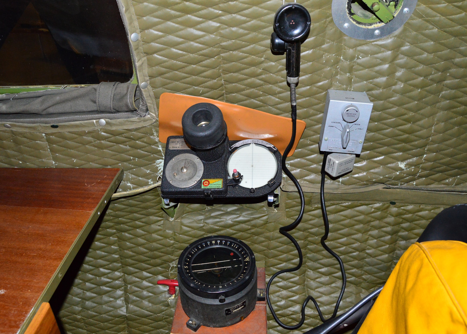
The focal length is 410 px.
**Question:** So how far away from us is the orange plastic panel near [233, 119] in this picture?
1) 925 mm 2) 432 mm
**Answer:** 1)

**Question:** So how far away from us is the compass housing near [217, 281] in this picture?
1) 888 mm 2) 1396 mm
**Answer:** 1)

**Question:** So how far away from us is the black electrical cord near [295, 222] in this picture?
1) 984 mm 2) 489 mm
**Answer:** 1)

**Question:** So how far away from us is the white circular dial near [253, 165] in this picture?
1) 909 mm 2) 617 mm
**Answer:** 1)

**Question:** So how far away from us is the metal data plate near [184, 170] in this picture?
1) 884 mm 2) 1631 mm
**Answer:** 1)

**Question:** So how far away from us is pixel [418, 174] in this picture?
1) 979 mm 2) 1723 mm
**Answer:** 1)

